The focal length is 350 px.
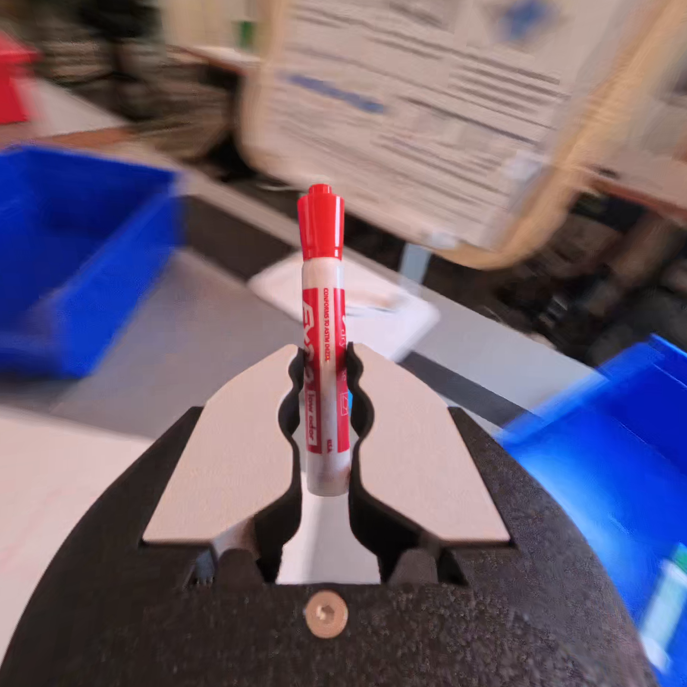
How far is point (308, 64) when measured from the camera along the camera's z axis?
362mm

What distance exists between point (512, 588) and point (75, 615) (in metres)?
0.068

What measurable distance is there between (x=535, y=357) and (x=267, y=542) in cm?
51.0

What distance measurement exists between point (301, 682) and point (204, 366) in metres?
0.366

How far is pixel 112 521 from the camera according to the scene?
61mm

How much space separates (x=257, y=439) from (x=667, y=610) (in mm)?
379

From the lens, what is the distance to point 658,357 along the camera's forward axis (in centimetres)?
39.0

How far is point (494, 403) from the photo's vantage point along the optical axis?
0.417 meters

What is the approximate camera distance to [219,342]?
1.325 feet

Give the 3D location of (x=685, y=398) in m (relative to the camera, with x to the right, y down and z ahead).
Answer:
(0.355, 0.060, 0.379)

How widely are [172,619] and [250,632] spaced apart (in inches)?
0.44

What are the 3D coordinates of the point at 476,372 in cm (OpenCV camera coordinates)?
(16.7, 4.0, 45.0)

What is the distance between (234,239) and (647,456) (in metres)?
0.618

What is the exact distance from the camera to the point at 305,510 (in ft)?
0.930

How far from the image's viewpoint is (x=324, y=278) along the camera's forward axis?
0.133 m

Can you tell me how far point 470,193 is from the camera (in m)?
0.323

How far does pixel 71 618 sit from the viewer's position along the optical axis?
47 mm

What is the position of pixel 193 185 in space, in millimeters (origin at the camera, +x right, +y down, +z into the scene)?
(-291, -299, 676)
